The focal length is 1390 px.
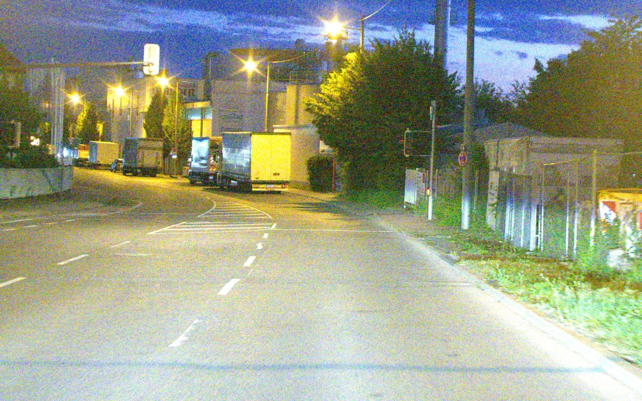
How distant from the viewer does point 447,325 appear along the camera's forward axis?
15.2 meters

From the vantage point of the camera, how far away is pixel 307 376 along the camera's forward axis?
10.9 m

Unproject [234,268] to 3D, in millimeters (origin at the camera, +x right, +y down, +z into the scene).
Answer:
(-1465, 1153, 23650)

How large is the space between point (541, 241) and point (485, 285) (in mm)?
8840

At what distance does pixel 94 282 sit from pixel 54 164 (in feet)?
154

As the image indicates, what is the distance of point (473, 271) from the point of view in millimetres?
23556

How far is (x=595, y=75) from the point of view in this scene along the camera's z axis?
70194 mm

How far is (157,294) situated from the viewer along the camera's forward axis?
61.2 feet

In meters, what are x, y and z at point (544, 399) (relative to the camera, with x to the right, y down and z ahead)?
(1.59, 1.41, 9.86)

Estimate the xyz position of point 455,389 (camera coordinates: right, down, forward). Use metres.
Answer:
(1.01, 1.40, 10.38)

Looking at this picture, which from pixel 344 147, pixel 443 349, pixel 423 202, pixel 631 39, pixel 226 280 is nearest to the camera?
pixel 443 349

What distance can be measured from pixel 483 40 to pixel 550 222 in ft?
41.5

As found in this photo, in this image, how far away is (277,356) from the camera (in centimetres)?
1238

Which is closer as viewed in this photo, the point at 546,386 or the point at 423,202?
the point at 546,386

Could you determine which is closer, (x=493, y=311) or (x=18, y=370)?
(x=18, y=370)

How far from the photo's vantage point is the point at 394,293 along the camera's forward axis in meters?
19.3

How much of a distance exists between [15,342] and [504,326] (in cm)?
532

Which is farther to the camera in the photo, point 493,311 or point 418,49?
point 418,49

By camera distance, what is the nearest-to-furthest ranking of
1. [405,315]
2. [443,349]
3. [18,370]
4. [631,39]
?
[18,370], [443,349], [405,315], [631,39]

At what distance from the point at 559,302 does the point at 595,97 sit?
5365 centimetres

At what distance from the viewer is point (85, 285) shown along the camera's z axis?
1983 centimetres

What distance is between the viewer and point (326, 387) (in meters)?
10.4

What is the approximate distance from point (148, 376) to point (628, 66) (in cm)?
5883
